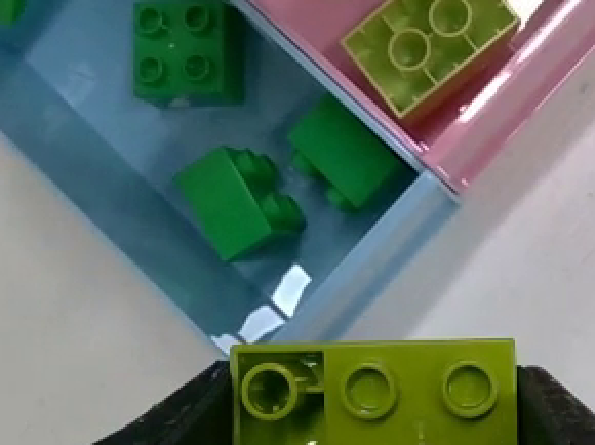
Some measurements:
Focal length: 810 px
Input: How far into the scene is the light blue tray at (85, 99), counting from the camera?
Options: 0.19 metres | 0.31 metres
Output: 0.31 metres
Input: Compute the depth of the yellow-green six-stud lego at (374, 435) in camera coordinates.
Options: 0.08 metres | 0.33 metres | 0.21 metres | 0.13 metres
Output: 0.13 metres
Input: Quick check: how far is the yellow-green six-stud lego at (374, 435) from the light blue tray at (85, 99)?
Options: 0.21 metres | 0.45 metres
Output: 0.21 metres
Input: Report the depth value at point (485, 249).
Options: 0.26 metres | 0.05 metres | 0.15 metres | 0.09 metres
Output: 0.26 metres
